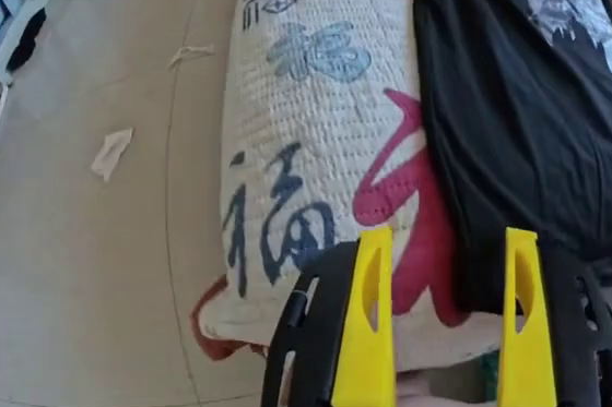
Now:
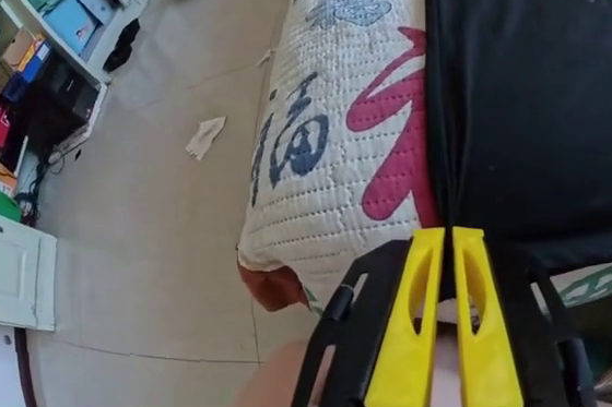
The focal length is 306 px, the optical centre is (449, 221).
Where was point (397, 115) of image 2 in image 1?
[406, 206]
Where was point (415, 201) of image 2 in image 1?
[434, 294]
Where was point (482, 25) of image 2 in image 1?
[464, 91]
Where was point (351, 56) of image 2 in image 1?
[338, 124]
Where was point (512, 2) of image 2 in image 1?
[486, 61]
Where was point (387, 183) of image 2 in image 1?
[408, 281]
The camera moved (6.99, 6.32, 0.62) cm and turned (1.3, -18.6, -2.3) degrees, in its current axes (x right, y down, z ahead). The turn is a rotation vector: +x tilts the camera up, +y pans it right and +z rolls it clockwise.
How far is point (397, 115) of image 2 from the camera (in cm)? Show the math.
Match in image 1: (406, 206)
Lens distortion: small
With the camera's turn undone = (406, 206) rotated by (-1.3, 18.6, 2.3) degrees = (507, 213)
Shift in x = 507 - 397 = 110 px
Pixels from centre = 507 - 449 = 58 px
Depth = (focal length × move right - pixels from centre × move ahead) / shift = (306 × 6.99 - 58 × 0.62) / 110 = (2138.94 - 35.96) / 110 = 2102.98 / 110 = 19.1 cm
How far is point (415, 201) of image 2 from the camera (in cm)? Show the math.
Match in image 1: (434, 294)
Lens distortion: small
With the camera's turn undone = (434, 294) rotated by (-1.3, 18.6, 2.3) degrees = (532, 306)
Shift in x = 532 - 415 = 117 px
Pixels from centre = 532 - 449 = 83 px
Depth = (focal length × move right - pixels from centre × move ahead) / shift = (306 × 6.99 - 83 × 0.62) / 117 = (2138.94 - 51.46) / 117 = 2087.48 / 117 = 17.8 cm
